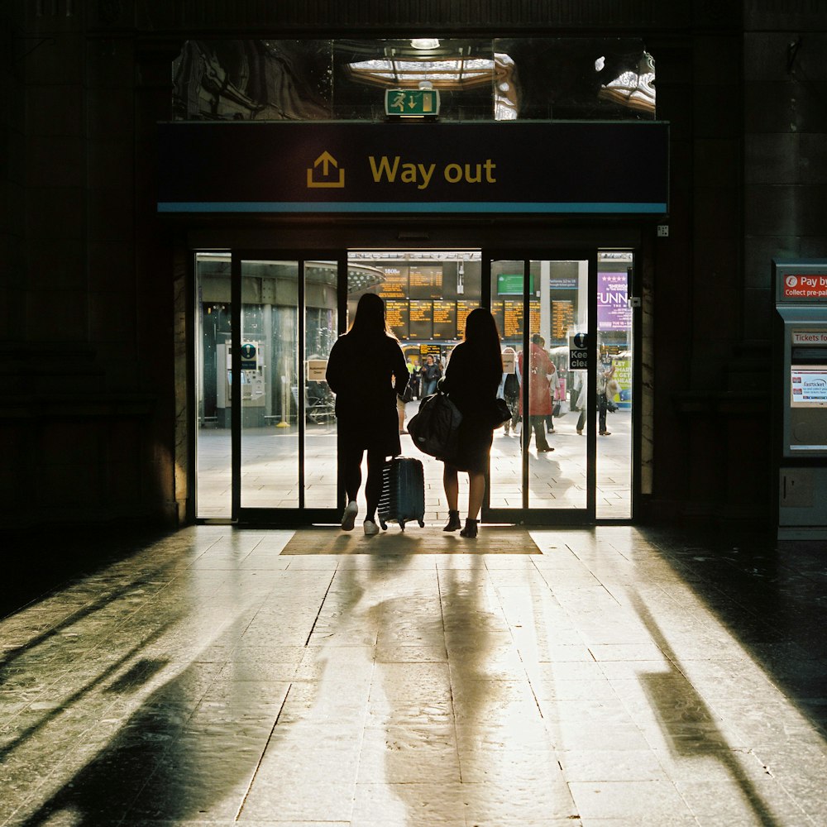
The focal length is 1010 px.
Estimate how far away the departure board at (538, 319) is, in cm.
904.7
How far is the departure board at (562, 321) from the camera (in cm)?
905.5
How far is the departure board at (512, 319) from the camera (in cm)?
907.0
